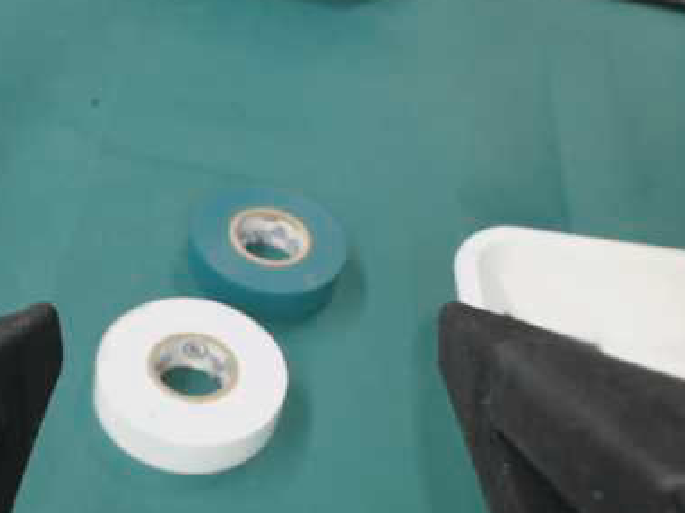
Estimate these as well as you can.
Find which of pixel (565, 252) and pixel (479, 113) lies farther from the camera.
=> pixel (479, 113)
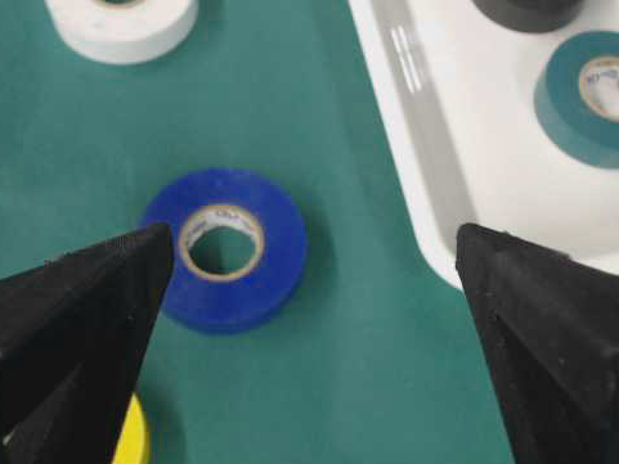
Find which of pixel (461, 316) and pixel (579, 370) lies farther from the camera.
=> pixel (461, 316)
